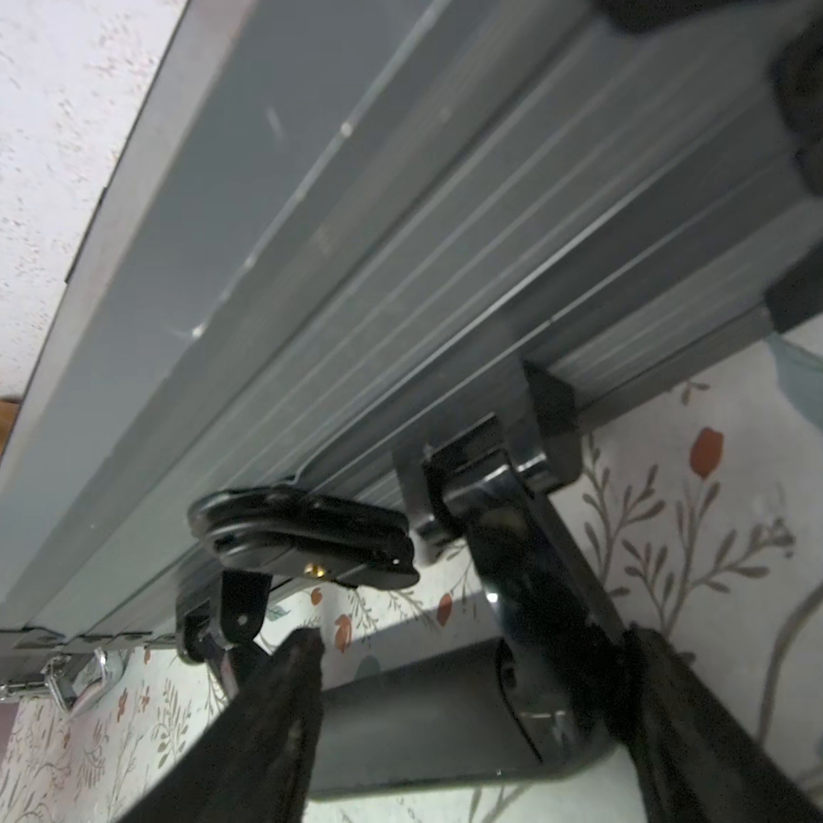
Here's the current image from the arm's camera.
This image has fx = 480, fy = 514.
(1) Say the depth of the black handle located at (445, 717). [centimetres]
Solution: Roughly 10.2 centimetres
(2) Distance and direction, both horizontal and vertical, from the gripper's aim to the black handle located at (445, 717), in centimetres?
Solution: 0.6 centimetres left, 1.7 centimetres down
